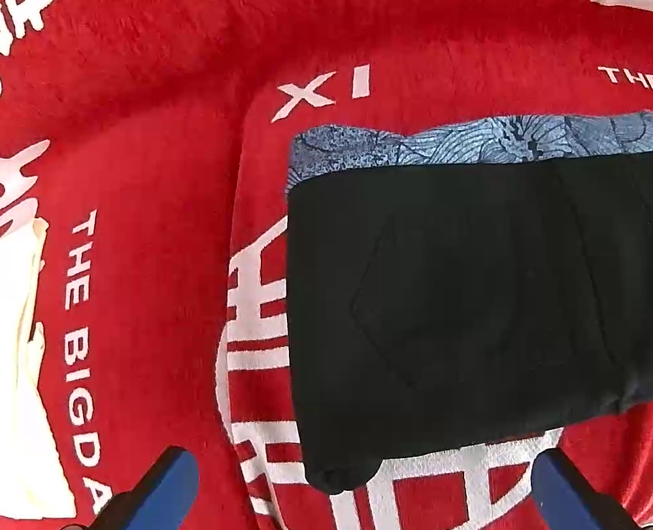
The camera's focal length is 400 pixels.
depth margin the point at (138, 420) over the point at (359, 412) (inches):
4.0
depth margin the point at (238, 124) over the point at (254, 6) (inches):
3.7
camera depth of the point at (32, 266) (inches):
14.8
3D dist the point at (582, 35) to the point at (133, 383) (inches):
23.2
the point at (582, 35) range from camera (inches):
13.4
